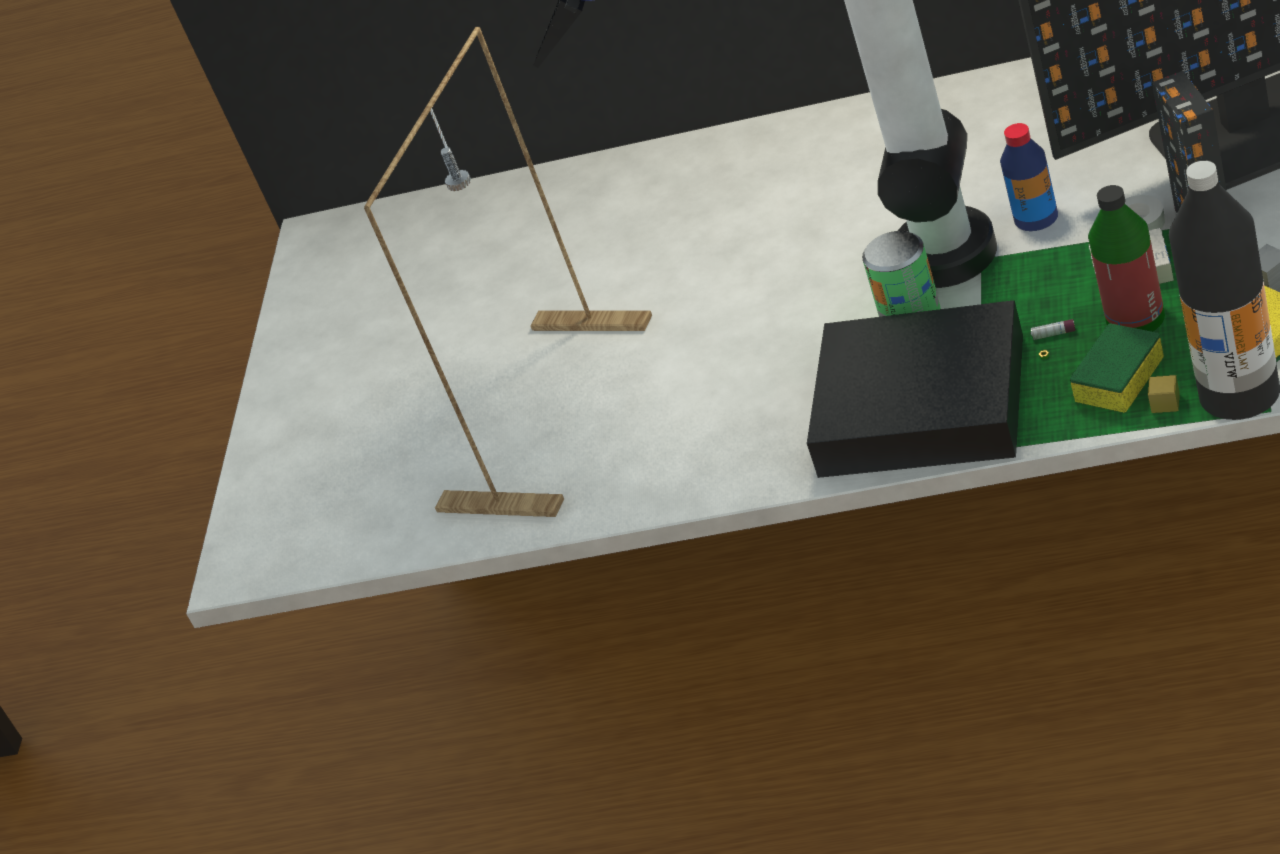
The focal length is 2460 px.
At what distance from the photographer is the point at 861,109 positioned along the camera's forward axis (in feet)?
10.922

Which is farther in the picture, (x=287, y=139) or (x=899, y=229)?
(x=287, y=139)

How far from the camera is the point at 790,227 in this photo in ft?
10.429

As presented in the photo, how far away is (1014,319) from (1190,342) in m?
0.246

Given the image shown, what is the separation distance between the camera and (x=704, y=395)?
297.8 cm

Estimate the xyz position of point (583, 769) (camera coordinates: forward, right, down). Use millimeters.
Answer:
(3604, -83, 501)

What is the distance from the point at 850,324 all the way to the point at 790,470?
0.201 meters

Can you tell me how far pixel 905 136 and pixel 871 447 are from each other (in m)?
0.384

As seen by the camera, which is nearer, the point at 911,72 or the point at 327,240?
the point at 911,72

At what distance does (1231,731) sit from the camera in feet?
10.890

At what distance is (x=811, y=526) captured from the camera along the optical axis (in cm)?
384.6

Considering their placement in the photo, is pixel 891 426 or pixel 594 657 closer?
pixel 891 426

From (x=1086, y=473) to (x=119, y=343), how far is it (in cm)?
198.5

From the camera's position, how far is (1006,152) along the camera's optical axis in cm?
297.9

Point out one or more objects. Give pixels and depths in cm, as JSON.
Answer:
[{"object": "box", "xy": [917, 390], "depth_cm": 278.8}, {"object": "bottle", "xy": [1125, 264], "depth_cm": 276.5}]

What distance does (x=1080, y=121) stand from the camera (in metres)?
2.968

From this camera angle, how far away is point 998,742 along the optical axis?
11.220ft

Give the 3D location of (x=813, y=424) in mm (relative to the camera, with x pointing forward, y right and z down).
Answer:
(2796, 197, -3)
